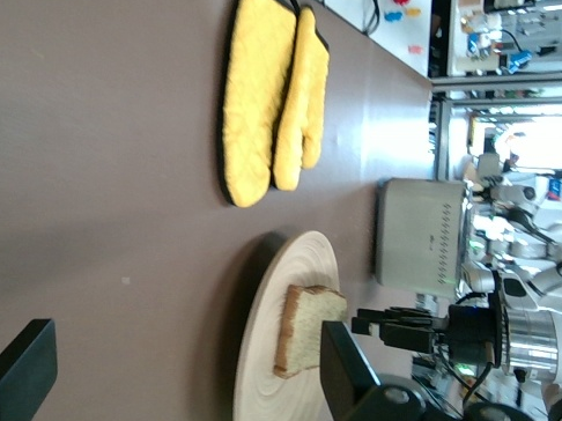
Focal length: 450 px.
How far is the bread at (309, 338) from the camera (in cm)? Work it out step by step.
Actual size ≈ 11.1 cm
Edges: (305, 369), (318, 286)
Size in pixels = sqrt((318 - 305)^2 + (369 - 286)^2) = 84 px
Distance = focal length * actual size / size in pixels = 450 * 11.1 / 84 = 59.5 cm
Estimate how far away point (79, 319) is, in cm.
31.8
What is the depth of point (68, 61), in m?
0.30
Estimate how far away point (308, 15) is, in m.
0.55
